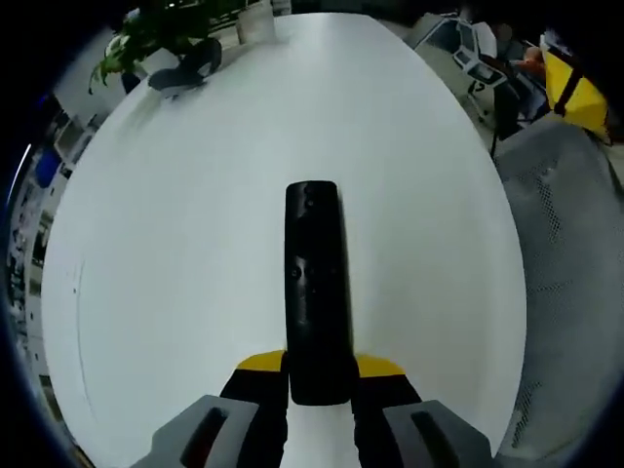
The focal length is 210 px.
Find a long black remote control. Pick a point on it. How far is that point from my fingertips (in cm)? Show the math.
Where the fingertips would meet: at (317, 329), depth ≈ 12.4 cm
Long black remote control: at (319, 353), depth ≈ 10.4 cm
Forward = object depth - fingertip depth = 10.4 - 12.4 = -2.0 cm
Right of the fingertips ≈ 0.1 cm
Down from the fingertips ≈ 0.6 cm
Straight-line distance = sqrt(forward^2 + right^2 + down^2) = sqrt((-2.0)^2 + 0.1^2 + 0.6^2) = 2.1 cm
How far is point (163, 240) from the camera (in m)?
0.152
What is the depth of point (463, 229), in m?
0.145
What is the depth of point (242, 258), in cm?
14.5
